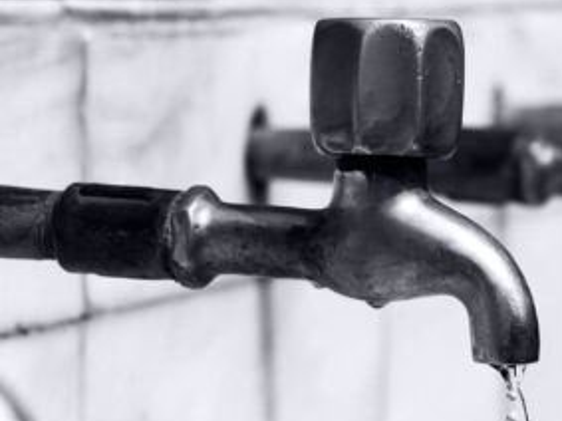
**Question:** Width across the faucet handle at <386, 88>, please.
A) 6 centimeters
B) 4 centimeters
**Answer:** B

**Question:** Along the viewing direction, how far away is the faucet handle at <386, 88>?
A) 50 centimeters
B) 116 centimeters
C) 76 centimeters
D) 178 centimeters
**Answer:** C

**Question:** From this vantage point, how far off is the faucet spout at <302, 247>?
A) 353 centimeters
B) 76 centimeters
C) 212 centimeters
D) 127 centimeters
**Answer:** B

